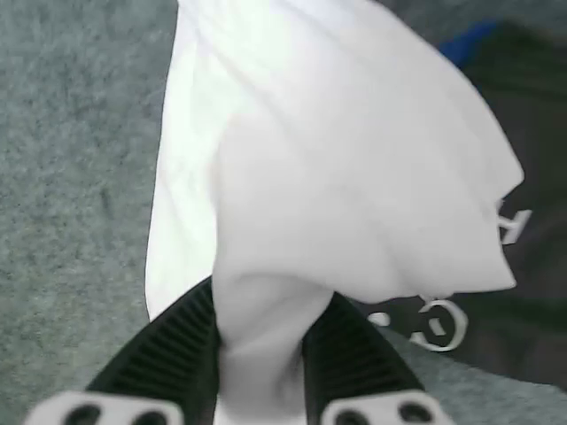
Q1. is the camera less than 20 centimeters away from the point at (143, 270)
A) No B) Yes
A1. A

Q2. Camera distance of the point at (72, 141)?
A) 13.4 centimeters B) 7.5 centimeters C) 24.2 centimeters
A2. C

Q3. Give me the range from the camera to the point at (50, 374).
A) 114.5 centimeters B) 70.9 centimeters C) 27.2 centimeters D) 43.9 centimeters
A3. C

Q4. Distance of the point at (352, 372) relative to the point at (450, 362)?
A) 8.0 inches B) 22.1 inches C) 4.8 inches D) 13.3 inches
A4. A

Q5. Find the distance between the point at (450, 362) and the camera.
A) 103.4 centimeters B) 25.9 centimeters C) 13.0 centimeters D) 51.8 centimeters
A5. B

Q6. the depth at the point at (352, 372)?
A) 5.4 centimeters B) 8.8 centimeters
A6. B

